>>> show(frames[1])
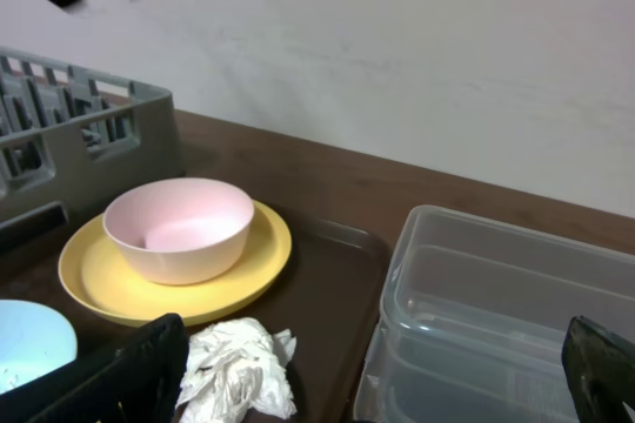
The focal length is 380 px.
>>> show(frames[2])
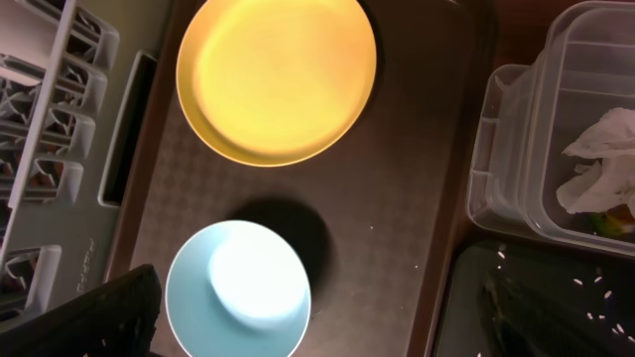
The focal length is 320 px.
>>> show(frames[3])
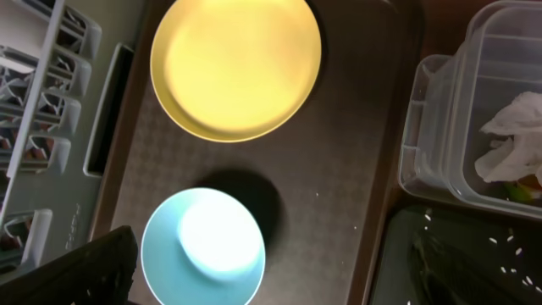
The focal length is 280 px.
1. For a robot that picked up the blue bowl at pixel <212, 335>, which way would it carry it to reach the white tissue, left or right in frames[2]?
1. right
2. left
1
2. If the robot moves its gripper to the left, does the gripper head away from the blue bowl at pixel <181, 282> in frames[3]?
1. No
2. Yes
1
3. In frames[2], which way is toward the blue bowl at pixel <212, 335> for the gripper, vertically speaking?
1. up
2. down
2
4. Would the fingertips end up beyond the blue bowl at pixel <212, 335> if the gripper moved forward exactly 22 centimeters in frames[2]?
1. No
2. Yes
2
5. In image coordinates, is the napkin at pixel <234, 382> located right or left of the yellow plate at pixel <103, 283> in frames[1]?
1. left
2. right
2
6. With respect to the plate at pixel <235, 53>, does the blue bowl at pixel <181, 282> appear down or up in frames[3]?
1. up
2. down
2
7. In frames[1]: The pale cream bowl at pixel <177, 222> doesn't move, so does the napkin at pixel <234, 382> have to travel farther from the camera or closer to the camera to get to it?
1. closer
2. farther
2
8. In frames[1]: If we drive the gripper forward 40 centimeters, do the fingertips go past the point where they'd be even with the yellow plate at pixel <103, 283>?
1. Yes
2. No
1
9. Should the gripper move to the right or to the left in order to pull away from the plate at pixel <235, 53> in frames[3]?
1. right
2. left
1
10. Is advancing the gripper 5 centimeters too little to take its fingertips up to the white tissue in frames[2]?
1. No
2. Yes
2
